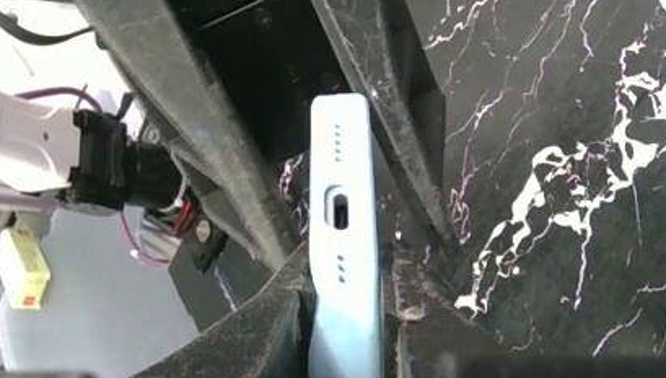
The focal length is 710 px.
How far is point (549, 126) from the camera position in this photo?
1.305 feet

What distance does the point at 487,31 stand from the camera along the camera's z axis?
1.446 ft

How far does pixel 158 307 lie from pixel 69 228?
0.883ft

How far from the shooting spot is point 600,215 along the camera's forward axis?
367mm

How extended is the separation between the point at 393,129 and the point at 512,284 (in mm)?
275

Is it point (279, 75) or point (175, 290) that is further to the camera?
point (175, 290)

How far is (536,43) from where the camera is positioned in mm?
411

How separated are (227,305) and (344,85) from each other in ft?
1.46

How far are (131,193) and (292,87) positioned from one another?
0.48 m

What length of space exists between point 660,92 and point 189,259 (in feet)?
1.54

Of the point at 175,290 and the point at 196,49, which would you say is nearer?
the point at 196,49

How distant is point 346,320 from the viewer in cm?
10.6

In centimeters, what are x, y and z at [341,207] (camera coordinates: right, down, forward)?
(0.2, 0.3, 13.4)

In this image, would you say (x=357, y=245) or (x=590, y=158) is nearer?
(x=357, y=245)

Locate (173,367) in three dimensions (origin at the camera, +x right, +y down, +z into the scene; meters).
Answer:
(-0.018, 0.020, 0.081)

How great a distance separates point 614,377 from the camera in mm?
34

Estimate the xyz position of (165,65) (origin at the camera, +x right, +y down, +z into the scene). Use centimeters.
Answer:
(-3.8, -2.9, 16.6)

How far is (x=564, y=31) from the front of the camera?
397mm

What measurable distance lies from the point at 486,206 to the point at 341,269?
32.8 cm

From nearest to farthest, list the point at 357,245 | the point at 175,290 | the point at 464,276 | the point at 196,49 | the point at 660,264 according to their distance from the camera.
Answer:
the point at 357,245, the point at 196,49, the point at 660,264, the point at 464,276, the point at 175,290

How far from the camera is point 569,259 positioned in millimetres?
379

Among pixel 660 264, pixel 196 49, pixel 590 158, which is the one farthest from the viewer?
pixel 590 158

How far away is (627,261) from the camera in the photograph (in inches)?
13.87
